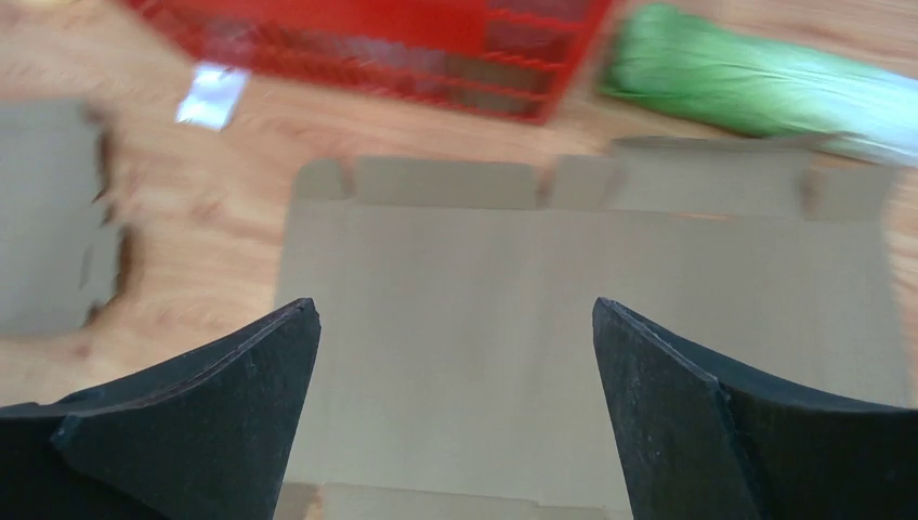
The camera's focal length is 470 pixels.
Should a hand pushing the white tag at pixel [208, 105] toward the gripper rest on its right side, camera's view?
No
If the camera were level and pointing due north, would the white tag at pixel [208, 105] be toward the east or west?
West
